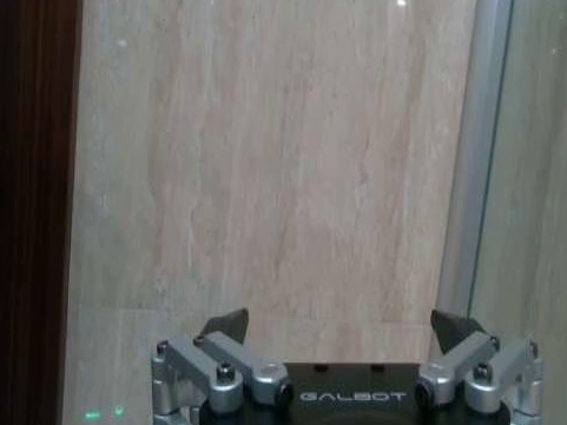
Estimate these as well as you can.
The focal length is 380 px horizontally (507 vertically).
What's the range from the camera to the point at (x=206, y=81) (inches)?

19.1

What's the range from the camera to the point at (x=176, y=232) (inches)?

19.8

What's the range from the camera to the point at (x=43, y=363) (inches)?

18.5

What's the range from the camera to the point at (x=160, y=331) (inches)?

20.3

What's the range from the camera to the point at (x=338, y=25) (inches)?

19.8

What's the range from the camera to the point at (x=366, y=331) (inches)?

22.5

